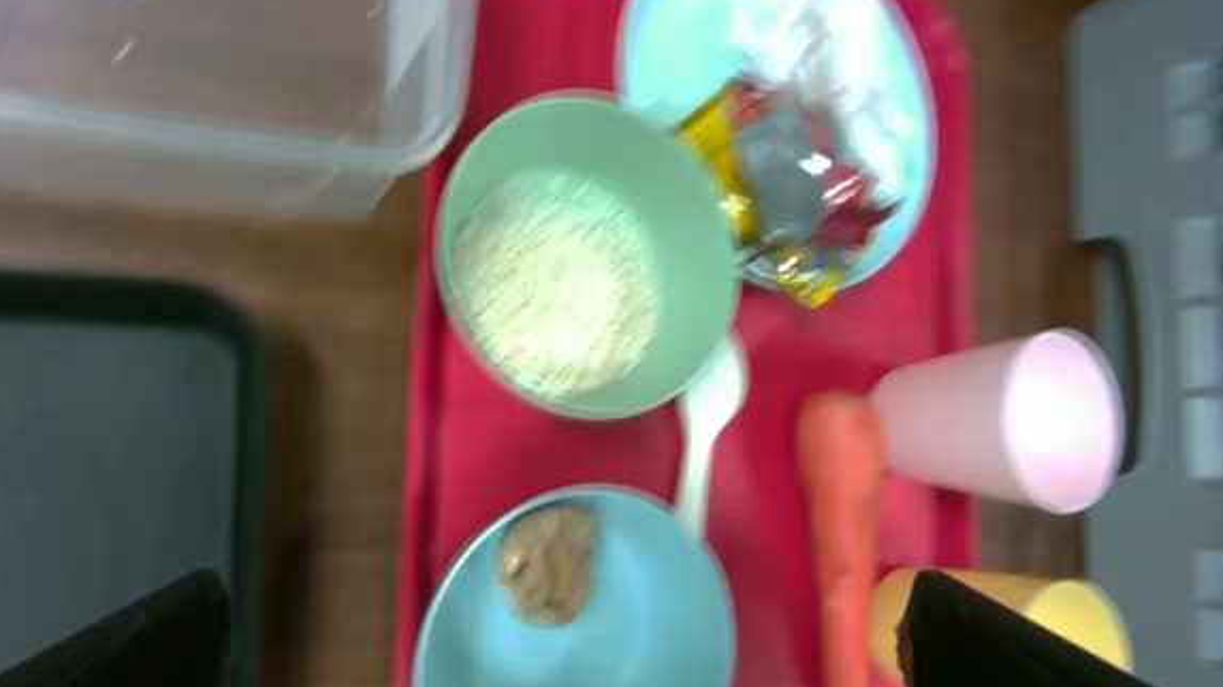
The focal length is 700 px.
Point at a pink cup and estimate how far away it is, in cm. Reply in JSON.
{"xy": [1002, 412], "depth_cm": 27.7}
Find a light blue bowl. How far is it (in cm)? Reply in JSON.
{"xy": [617, 677], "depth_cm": 28.7}
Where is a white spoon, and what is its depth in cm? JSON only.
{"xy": [711, 397], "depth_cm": 31.2}
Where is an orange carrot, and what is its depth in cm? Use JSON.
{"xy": [839, 423], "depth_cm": 30.8}
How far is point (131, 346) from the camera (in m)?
0.232
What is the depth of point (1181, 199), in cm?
39.8
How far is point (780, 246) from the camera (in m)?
0.294
